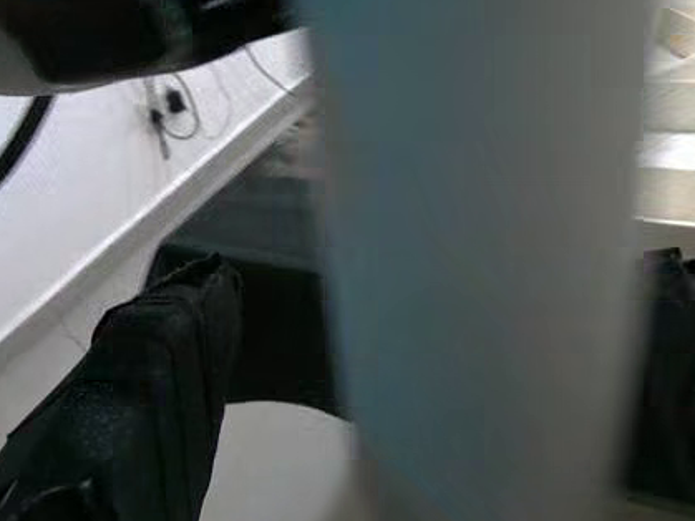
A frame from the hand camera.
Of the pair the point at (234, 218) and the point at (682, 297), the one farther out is the point at (234, 218).
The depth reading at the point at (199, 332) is 9.0 cm.
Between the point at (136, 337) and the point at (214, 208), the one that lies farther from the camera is the point at (214, 208).
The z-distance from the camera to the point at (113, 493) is 6.5 cm.
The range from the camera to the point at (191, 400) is 8.5 cm.
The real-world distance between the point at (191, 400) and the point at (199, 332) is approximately 0.9 cm.
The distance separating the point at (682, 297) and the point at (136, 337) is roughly 6.7 cm.
